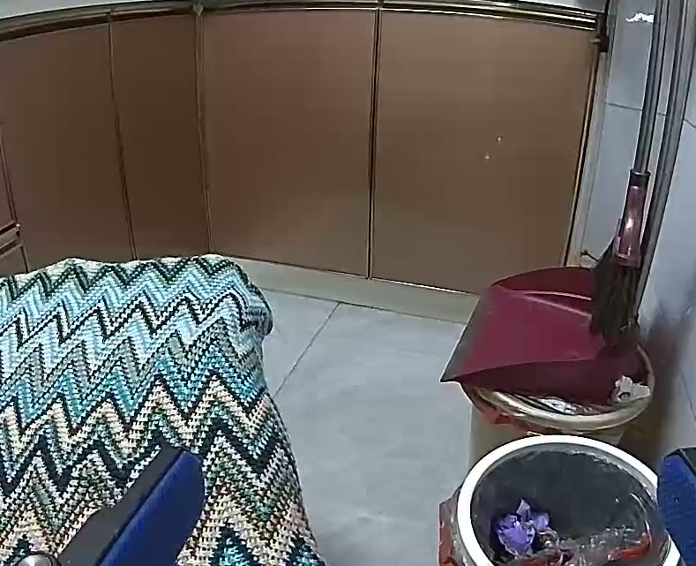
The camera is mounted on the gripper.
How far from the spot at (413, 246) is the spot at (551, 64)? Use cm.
about 52.4 centimetres
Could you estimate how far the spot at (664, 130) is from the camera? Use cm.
about 55.2 centimetres
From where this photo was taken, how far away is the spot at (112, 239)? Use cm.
about 108.2 centimetres
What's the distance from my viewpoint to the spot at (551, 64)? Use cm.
about 97.7 centimetres
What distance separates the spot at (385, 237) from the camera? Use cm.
about 128.3 centimetres
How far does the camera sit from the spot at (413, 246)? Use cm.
about 127.0 centimetres
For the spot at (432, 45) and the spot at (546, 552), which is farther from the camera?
the spot at (432, 45)
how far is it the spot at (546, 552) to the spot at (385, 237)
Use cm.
about 85.9 centimetres
